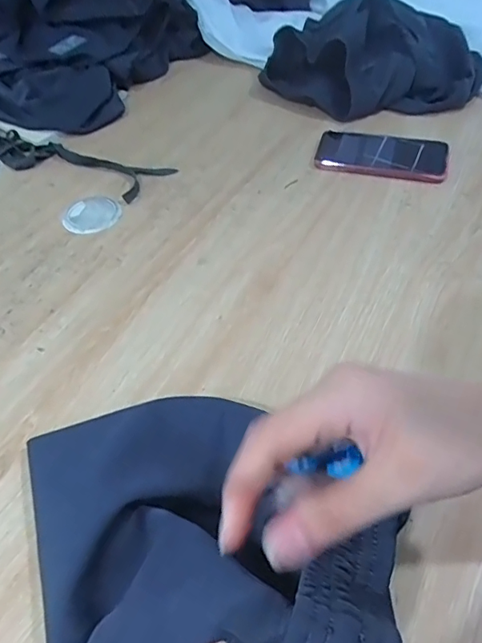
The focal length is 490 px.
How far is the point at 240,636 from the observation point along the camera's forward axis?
23.3 cm

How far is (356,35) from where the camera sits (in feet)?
2.160

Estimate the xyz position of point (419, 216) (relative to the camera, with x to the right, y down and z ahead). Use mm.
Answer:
(201, -119, 544)

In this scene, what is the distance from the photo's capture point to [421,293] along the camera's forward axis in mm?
480

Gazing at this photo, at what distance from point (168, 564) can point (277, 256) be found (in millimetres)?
324

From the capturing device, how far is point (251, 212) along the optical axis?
56.5cm

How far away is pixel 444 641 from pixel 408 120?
60.2 centimetres

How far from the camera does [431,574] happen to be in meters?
0.322

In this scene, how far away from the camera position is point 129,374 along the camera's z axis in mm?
435

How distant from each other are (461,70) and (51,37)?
0.597 metres

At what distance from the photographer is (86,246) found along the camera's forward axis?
0.547 m

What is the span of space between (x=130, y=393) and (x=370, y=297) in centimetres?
24.1

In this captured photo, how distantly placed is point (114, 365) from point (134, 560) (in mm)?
177

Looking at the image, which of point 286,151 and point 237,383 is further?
point 286,151

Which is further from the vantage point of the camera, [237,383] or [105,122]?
[105,122]

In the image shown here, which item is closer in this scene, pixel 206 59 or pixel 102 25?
pixel 102 25

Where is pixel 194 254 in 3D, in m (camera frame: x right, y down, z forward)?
(-0.049, -0.073, 0.528)

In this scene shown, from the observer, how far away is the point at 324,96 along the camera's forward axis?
2.265 ft

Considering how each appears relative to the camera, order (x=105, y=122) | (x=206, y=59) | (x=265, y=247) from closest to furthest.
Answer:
(x=265, y=247)
(x=105, y=122)
(x=206, y=59)

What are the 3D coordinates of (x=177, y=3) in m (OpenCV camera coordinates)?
(-0.107, -0.534, 0.808)

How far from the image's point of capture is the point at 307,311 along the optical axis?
468mm

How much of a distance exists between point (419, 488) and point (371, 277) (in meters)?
0.330

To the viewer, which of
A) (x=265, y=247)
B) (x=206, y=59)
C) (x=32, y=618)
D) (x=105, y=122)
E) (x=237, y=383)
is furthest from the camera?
(x=206, y=59)
